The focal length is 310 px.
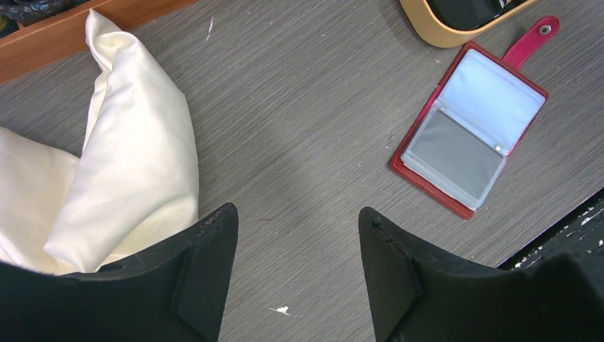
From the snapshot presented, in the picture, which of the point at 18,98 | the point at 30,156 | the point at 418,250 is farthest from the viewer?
the point at 18,98

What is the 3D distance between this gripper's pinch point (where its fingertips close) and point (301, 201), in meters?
0.163

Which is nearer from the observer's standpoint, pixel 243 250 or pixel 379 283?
pixel 379 283

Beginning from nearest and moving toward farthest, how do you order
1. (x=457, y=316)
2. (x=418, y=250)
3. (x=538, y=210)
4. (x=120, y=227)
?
(x=457, y=316) < (x=418, y=250) < (x=120, y=227) < (x=538, y=210)

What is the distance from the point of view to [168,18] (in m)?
0.304

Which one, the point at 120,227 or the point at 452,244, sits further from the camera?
the point at 452,244

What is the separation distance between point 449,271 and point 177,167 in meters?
0.226

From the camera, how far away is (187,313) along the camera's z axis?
0.274ft

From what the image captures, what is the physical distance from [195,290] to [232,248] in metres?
0.048

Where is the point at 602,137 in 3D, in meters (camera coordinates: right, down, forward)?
(0.322, -0.038, 0.326)

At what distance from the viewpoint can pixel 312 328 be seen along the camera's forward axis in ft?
1.030

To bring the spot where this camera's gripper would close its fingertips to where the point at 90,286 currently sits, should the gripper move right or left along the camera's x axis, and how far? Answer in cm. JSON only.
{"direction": "left", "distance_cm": 2.9}

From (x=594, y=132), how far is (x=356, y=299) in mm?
310

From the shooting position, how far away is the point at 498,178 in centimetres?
32.1

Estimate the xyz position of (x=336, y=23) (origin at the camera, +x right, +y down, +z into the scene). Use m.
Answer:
(0.035, -0.152, 0.312)

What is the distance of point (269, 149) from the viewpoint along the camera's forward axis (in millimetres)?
310

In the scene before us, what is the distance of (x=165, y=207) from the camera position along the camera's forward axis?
24.1 centimetres

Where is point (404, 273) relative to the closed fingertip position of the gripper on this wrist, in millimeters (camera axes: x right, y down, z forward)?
(30, 9, -68)

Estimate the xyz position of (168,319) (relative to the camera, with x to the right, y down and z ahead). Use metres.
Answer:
(-0.031, 0.034, 0.072)

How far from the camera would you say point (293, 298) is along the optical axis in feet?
1.026

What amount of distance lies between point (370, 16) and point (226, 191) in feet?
0.757

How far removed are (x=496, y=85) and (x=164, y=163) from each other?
0.325 meters

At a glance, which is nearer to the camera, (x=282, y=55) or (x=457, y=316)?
(x=457, y=316)

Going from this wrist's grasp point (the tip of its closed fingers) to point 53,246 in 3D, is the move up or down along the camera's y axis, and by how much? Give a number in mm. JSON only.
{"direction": "down", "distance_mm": 30}

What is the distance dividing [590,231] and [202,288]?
16.20 inches

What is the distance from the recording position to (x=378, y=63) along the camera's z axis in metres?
0.314

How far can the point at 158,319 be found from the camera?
2.63 inches
